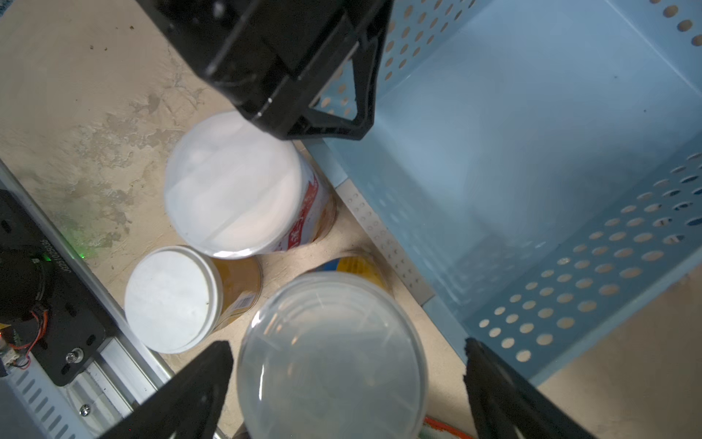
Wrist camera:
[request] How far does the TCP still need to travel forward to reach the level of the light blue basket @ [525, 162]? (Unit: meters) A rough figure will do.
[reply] 0.16 meters
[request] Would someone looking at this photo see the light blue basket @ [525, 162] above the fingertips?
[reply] yes
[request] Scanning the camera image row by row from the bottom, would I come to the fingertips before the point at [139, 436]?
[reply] no
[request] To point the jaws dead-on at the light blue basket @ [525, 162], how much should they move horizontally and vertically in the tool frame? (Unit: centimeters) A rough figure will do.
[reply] 16 centimeters right, then 3 centimeters up
